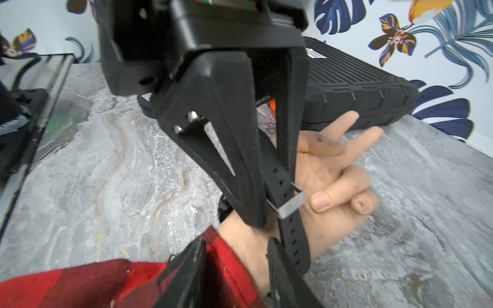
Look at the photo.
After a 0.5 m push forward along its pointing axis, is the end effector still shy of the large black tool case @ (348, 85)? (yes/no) No.
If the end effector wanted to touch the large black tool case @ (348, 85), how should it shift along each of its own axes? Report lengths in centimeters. 19.0 cm to the right, 4.9 cm up, 25.9 cm forward.
